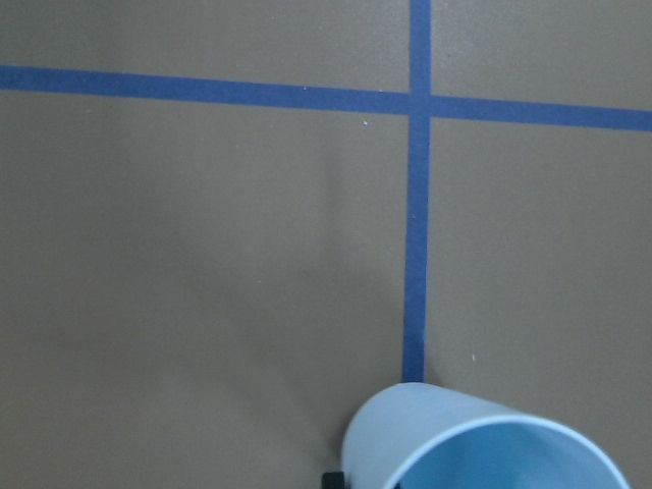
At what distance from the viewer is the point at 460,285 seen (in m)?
0.21

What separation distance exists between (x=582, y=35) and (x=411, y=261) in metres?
0.14

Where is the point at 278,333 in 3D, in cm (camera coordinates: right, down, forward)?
(-2.0, 3.7, 20.3)

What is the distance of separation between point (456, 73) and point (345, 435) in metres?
0.17

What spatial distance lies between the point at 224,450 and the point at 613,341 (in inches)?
7.19

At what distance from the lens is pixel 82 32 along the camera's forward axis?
0.20 metres

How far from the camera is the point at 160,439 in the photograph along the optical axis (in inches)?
7.72

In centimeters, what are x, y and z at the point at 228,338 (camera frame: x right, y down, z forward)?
(-4.1, 3.9, 20.0)

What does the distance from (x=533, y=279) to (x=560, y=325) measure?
0.03m

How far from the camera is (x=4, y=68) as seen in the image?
194mm

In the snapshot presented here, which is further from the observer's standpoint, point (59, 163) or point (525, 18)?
point (525, 18)

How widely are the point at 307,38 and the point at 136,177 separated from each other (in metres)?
0.10

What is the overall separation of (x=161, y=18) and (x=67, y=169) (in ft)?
0.25

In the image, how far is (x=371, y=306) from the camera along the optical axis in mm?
207

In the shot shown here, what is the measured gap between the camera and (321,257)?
206mm

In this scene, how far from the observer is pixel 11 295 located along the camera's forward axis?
0.628 feet

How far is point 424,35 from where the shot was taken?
214 mm

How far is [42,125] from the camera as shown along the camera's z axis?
0.20 m

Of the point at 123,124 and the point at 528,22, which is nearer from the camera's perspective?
the point at 123,124

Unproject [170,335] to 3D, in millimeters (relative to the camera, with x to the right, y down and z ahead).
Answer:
(-65, 37, 198)

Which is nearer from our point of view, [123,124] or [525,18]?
[123,124]
